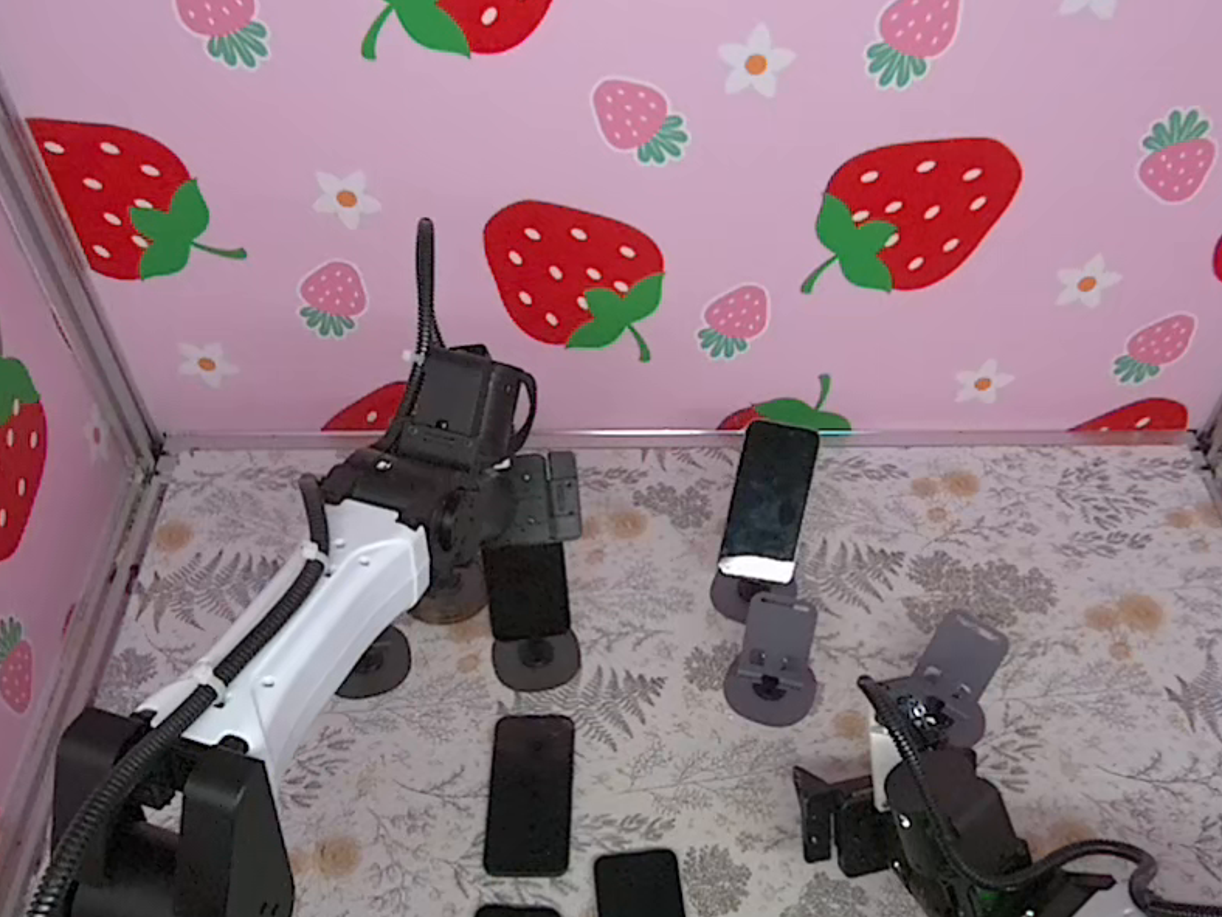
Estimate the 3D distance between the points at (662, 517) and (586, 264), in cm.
26.5
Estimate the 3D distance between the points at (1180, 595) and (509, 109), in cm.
78.1
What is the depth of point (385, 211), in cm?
106.3
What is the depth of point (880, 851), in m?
0.802
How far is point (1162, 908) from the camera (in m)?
0.597
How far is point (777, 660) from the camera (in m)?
0.985
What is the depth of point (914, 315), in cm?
115.1
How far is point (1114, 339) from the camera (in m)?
1.176
